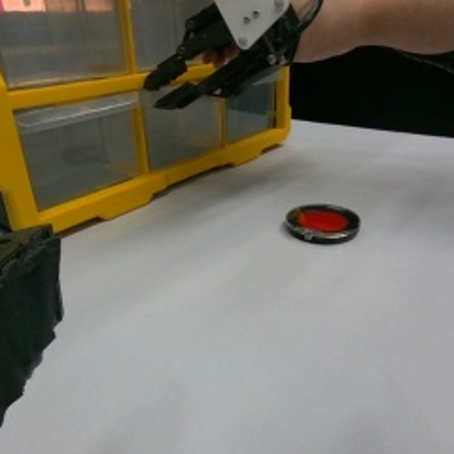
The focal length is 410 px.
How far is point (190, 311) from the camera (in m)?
0.252
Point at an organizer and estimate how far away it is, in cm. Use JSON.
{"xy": [82, 152], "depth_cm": 35.1}
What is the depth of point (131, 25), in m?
0.357
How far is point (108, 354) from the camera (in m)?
0.221
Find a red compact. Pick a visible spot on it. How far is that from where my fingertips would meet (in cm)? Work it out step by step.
Where the fingertips would meet: pixel (258, 254), depth: about 11.4 cm
Red compact: pixel (324, 224), depth: about 33.9 cm
Forward = object depth - fingertip depth = 33.9 - 11.4 = 22.5 cm
Right of the fingertips: about 7.4 cm
Down from the fingertips: about -1.0 cm
Total distance = sqrt(forward^2 + right^2 + down^2) = sqrt(22.5^2 + 7.4^2 + (-1.0)^2) = 23.7 cm
